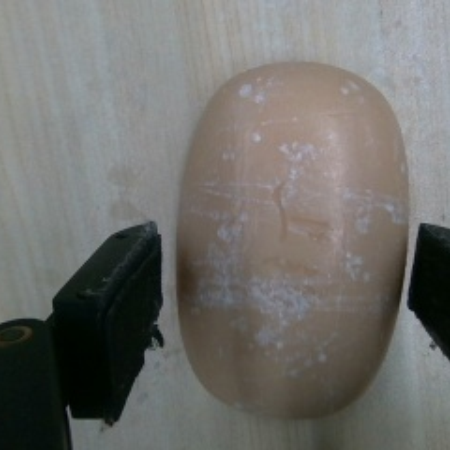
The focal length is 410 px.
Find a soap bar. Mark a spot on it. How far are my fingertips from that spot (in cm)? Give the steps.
Where the fingertips would meet: pixel (286, 252), depth ≈ 11.4 cm
Soap bar: pixel (293, 218), depth ≈ 9.3 cm
Ahead = object depth - fingertip depth = 9.3 - 11.4 = -2.1 cm
Right of the fingertips ≈ 0.0 cm
Down from the fingertips ≈ -0.9 cm
Straight-line distance = sqrt(ahead^2 + right^2 + down^2) = sqrt((-2.1)^2 + 0.0^2 + (-0.9)^2) = 2.3 cm
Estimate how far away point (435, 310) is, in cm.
8.6
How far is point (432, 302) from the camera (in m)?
0.087
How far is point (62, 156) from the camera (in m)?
0.124
